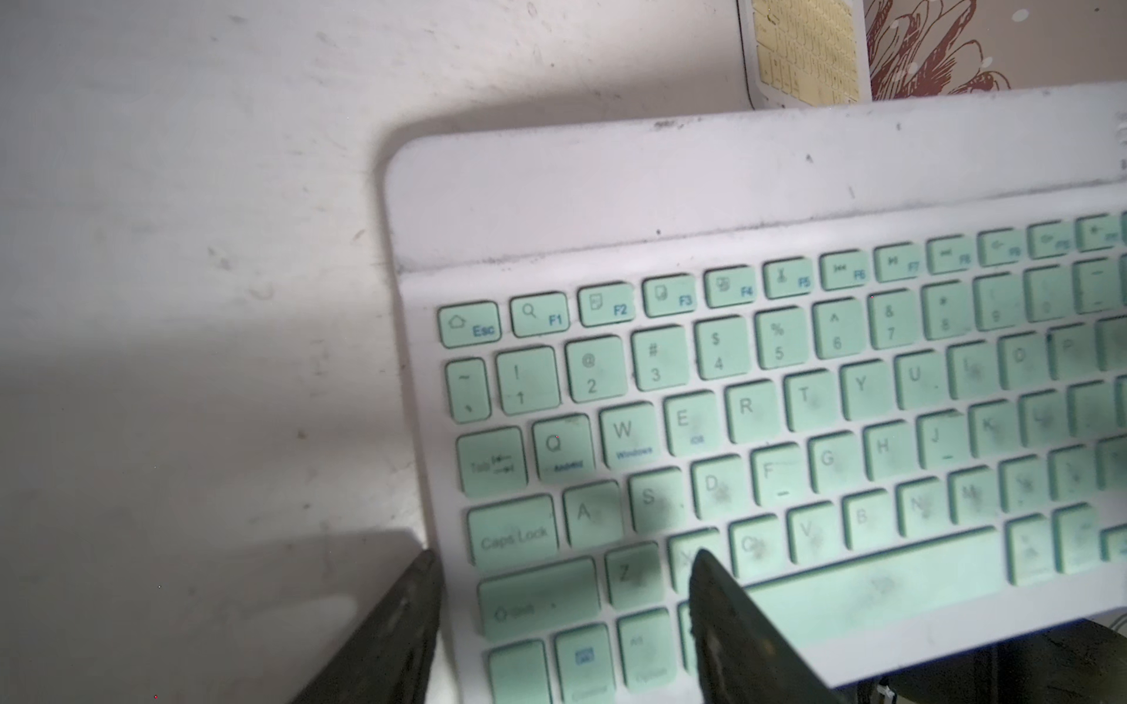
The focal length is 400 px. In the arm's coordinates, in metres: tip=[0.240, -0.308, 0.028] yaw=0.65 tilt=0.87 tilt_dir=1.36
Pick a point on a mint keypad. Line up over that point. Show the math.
Mint keypad: pixel (792, 396)
Spot straight below the gripper: (561, 569)
Offset right in the picture: about 0.048 m
Offset up in the picture: about 0.038 m
Picture right, in the arm's axes = (cos(yaw), sin(yaw)) = (cos(0.65), sin(0.65)) = (0.796, 0.605)
Picture up, in the arm's axes = (-sin(yaw), cos(yaw)) = (-0.605, 0.796)
Move = offset right * picture right + offset up * picture up = 0.048 * (0.796, 0.605) + 0.038 * (-0.605, 0.796) = (0.015, 0.059) m
New position = tip + move = (0.240, -0.308) + (0.015, 0.059) = (0.255, -0.249) m
Length of the move = sqrt(0.015^2 + 0.059^2) = 0.061 m
Lined up before moving (within 0.02 m)? 0.061 >= 0.02, so no
